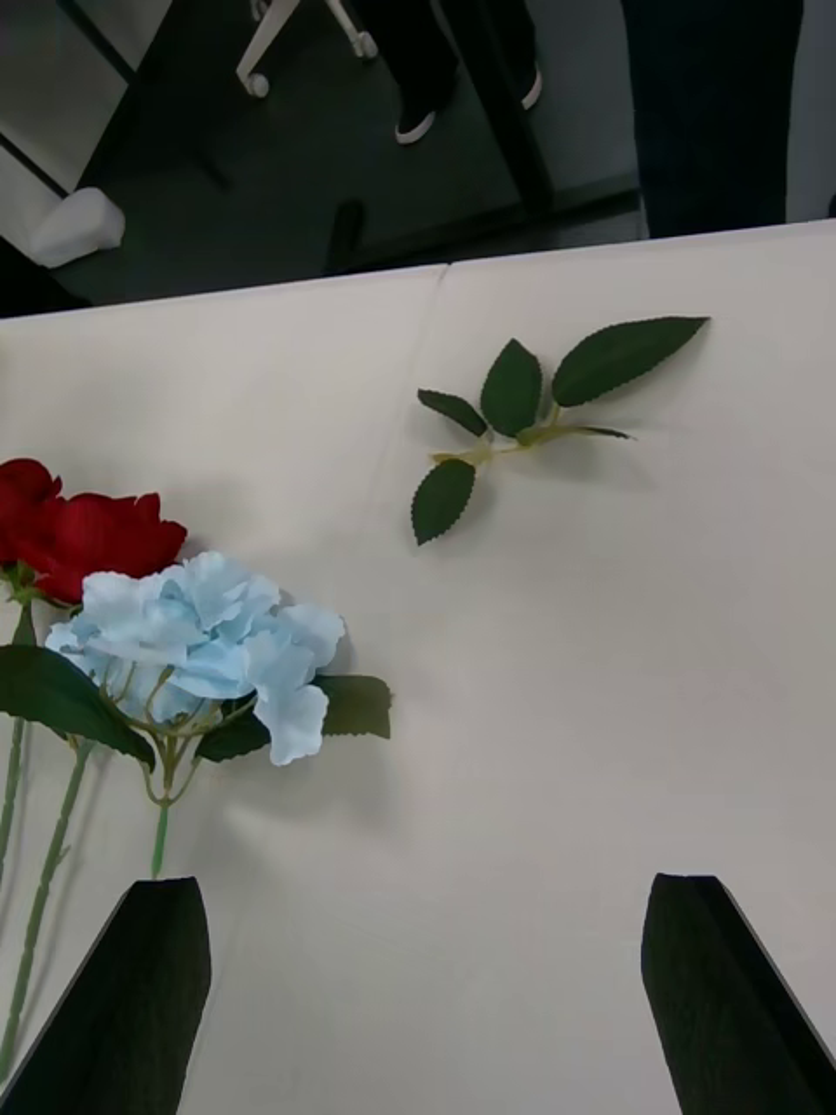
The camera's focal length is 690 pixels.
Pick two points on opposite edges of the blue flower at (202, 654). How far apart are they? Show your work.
Real size ≈ 8.1 cm
Opposite edges: (164, 727), (247, 572)
Size in pixels = √((247 - 164)² + (727 - 572)²) = 176 px
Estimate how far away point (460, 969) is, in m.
0.262
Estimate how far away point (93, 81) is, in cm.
226.9
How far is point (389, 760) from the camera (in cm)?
30.7
